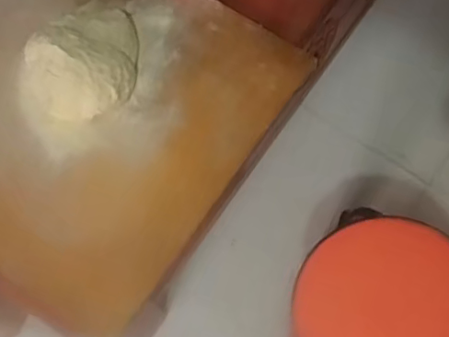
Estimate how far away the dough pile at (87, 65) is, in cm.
82.2
